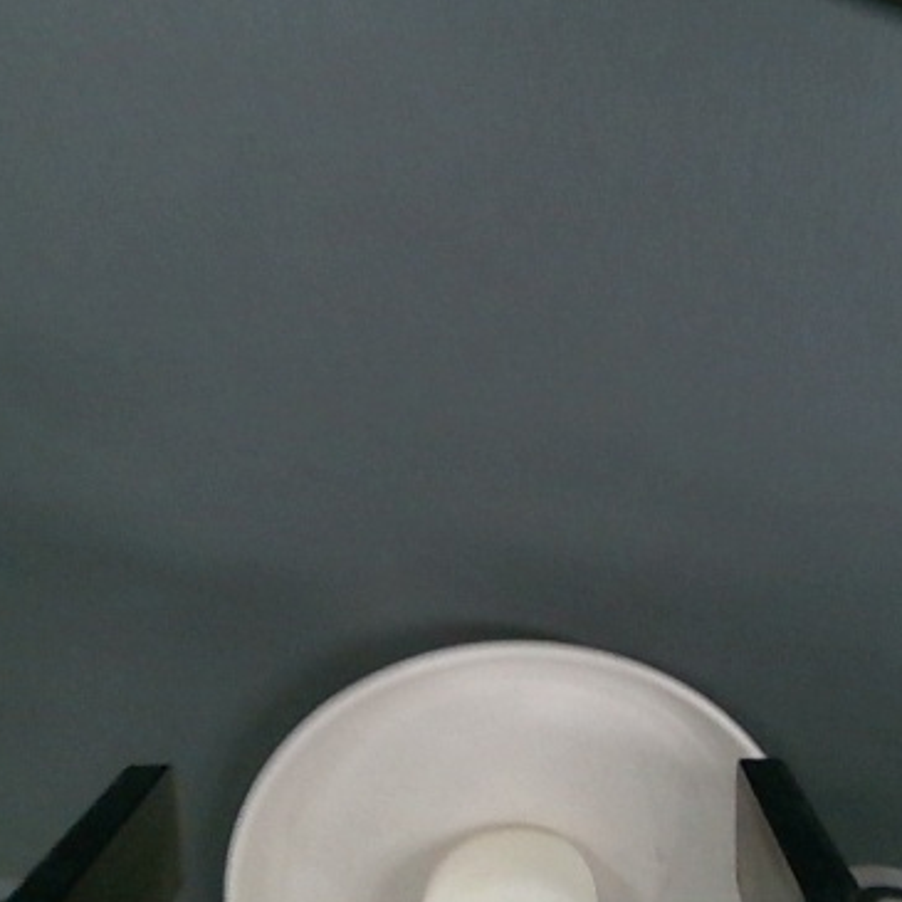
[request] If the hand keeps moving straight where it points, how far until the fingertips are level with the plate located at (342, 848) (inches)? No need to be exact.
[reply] About 7 inches.
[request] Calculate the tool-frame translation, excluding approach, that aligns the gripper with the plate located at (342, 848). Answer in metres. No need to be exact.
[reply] It's 0.05 metres to the left and 0.09 metres down.
